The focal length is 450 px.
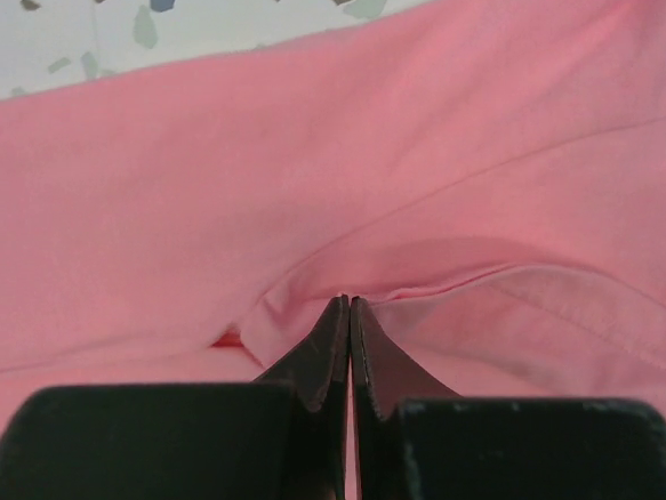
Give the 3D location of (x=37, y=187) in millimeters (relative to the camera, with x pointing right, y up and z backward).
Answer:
(-131, 27, -203)

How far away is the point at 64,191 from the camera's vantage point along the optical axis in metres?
0.202

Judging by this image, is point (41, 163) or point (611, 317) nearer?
point (611, 317)

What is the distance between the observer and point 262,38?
0.187 m

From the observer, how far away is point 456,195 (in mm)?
184

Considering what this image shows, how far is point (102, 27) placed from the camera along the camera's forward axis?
193mm

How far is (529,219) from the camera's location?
0.582ft

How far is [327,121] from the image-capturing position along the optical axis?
187mm

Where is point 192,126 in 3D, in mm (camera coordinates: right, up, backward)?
(-59, 52, -193)

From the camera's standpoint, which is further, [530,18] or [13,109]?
[13,109]

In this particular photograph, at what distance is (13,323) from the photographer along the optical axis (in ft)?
0.695

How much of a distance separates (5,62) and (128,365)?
0.142 meters

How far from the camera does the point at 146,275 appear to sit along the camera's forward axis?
0.203 meters

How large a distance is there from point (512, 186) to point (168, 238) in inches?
5.80

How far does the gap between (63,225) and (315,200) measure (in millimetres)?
114

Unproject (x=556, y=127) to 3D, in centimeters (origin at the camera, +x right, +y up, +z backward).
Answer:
(8.6, 4.7, -16.8)

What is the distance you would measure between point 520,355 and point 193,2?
0.198 metres

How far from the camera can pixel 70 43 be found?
195mm

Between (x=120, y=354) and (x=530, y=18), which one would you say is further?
(x=120, y=354)

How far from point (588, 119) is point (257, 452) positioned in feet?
0.581

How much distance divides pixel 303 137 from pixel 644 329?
0.524 ft
